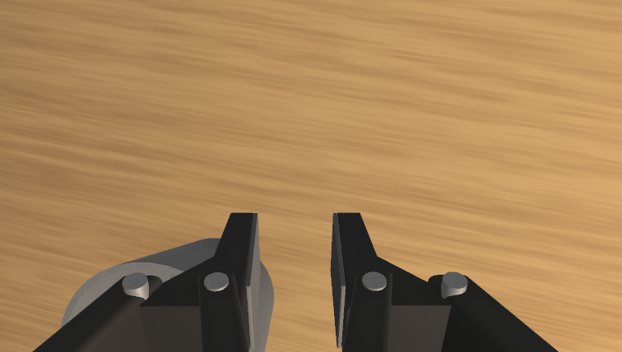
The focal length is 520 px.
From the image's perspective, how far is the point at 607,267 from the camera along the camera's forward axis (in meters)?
0.25

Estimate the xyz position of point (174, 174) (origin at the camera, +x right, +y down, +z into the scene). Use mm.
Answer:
(-74, -1, 281)

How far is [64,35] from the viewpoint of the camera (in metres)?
0.28

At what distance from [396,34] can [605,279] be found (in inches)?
6.02

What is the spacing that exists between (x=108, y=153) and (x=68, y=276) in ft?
0.27

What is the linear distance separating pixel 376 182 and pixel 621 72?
0.389ft

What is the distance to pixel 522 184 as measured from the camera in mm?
248

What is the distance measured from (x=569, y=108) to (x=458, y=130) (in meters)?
0.05

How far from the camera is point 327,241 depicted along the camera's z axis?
271 mm

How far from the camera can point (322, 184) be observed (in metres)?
0.27

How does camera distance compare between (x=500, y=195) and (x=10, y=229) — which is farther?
(x=10, y=229)

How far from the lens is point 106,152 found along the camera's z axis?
11.27 inches

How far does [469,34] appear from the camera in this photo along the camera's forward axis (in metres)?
0.24

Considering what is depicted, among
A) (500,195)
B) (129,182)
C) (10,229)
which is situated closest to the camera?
(500,195)

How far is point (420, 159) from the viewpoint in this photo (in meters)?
0.25

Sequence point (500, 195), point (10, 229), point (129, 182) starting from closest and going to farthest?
point (500, 195) → point (129, 182) → point (10, 229)

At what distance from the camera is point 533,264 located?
253 mm

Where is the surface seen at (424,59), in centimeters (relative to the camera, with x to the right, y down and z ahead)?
(5.3, -5.5, 24.6)

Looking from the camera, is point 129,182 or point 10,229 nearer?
point 129,182

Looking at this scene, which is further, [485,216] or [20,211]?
[20,211]

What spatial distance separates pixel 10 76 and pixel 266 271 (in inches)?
7.13

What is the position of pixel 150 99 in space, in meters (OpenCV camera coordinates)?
(-0.086, -0.041, 0.276)
